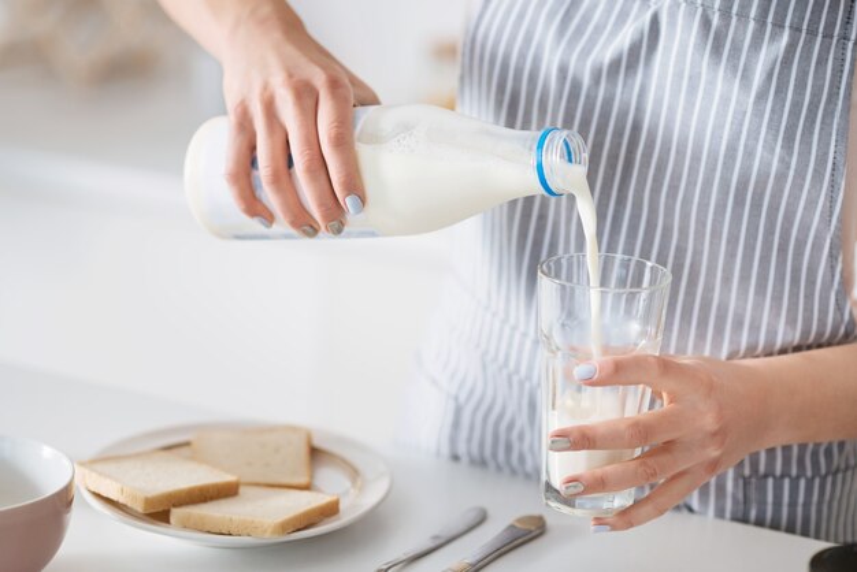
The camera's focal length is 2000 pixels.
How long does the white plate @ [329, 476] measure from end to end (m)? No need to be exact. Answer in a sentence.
At full length, the white plate @ [329, 476] measures close to 0.2 m.
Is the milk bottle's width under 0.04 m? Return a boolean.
False
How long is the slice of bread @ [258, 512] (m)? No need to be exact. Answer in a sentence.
The span of the slice of bread @ [258, 512] along its longest direction is 0.1 m.
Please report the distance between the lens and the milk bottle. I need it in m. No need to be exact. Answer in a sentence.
The milk bottle lies at roughly 1.2 m from the camera.
